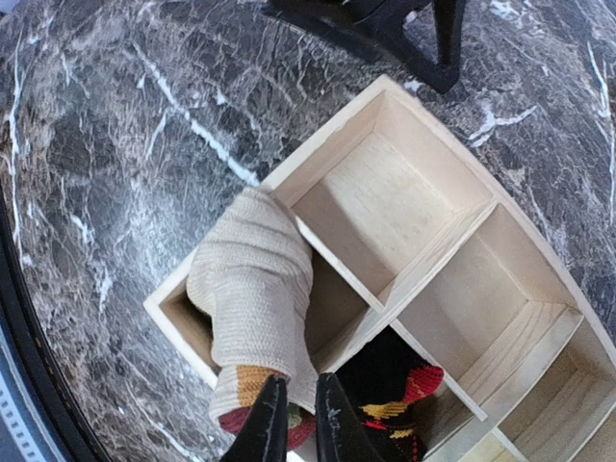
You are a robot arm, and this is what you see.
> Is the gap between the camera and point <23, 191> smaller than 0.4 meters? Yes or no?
yes
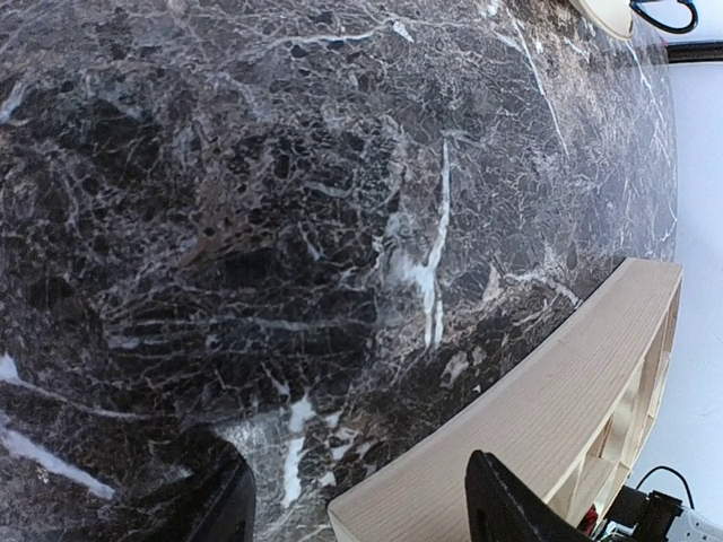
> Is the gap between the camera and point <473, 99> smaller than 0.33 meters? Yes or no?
yes
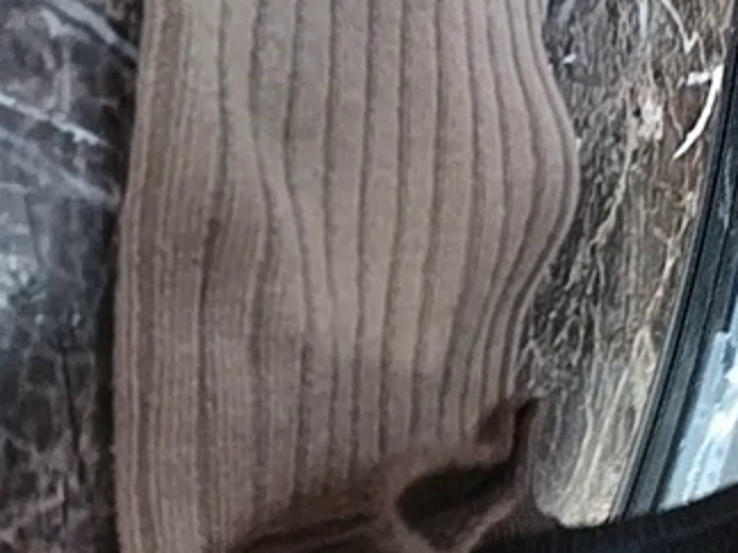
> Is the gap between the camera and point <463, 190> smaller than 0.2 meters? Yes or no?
yes
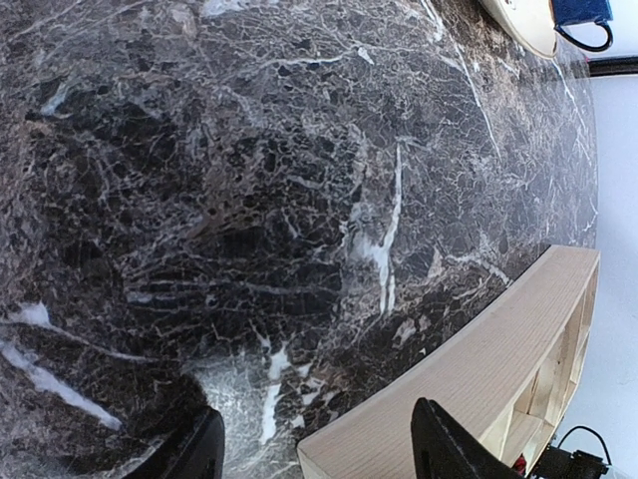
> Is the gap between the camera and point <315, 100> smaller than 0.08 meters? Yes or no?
no
